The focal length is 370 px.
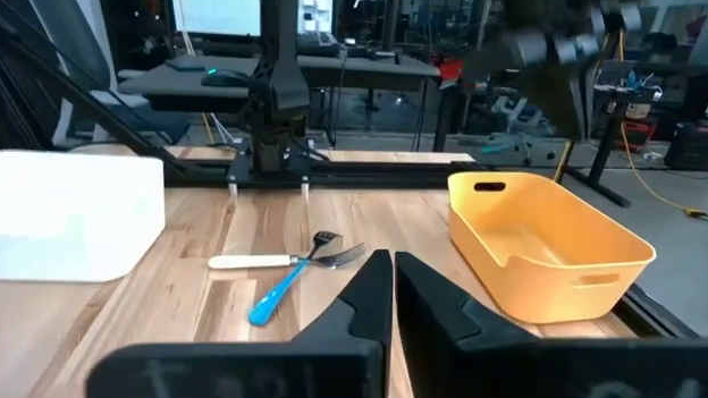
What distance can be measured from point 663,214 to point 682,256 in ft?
2.036

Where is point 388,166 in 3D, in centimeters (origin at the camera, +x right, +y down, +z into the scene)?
(6.2, -5.9, 66.2)

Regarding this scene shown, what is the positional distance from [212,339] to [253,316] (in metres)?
0.039

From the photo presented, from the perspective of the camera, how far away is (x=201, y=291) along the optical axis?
360mm

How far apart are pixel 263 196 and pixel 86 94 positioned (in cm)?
26.8

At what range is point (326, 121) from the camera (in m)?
3.771

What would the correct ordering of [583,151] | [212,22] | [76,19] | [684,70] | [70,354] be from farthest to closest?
[684,70], [583,151], [212,22], [76,19], [70,354]

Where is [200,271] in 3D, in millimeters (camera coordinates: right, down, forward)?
(-161, 76, 389)

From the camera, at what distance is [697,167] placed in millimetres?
3405

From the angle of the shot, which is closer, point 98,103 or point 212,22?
point 98,103

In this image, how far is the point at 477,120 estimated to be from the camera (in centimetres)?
363.1

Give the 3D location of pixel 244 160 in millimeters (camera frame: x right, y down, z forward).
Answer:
(-178, -63, 605)

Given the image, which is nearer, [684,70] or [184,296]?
[184,296]

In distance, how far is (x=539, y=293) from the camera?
0.324m

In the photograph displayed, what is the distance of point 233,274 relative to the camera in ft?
1.276

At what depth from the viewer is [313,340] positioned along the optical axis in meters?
0.057

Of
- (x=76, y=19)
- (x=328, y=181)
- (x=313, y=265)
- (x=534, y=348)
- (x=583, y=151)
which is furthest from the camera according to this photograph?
(x=583, y=151)

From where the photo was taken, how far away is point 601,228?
388 mm

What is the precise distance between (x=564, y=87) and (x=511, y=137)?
3560mm

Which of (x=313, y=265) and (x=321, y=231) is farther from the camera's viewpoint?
(x=321, y=231)

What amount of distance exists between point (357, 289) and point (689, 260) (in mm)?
2838

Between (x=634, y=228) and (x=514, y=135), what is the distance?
1.432m

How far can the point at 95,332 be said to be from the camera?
0.307 meters
